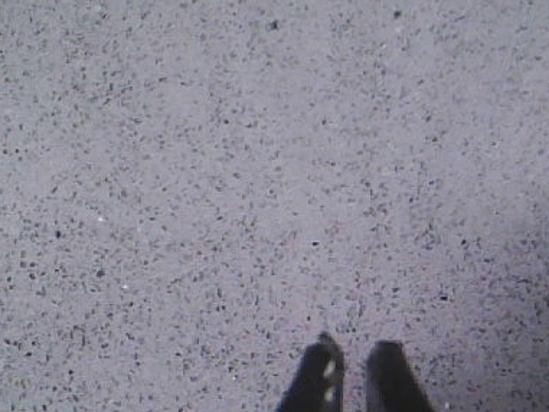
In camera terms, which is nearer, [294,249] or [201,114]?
[294,249]

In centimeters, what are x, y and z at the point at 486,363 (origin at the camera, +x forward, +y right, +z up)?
(28.6, 8.8, -6.5)

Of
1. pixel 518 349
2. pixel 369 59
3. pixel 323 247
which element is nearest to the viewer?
pixel 518 349

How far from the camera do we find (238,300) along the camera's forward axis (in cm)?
30.7

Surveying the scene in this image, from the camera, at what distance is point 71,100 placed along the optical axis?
34.6cm

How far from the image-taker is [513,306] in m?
0.29

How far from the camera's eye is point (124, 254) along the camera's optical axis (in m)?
0.32

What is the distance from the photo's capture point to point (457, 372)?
0.29 m

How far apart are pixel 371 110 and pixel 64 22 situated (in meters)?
0.16

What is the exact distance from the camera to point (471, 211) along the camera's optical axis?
1.004 ft

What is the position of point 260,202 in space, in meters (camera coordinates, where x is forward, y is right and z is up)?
(0.319, -0.006, 0.002)

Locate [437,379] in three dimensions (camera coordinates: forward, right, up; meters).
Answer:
(0.287, 0.067, -0.072)

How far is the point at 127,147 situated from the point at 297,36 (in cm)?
9.6

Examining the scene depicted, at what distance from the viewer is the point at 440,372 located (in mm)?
288

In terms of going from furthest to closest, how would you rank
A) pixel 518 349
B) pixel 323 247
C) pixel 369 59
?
pixel 369 59, pixel 323 247, pixel 518 349

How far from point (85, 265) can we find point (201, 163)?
0.07 m

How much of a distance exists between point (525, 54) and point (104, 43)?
0.20 meters

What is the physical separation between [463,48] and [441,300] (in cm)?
12.2

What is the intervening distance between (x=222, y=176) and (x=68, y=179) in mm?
70

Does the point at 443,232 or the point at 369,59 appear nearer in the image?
the point at 443,232

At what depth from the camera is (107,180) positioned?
1.088 ft

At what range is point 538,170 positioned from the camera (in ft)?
1.01

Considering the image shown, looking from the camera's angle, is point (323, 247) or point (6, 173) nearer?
point (323, 247)
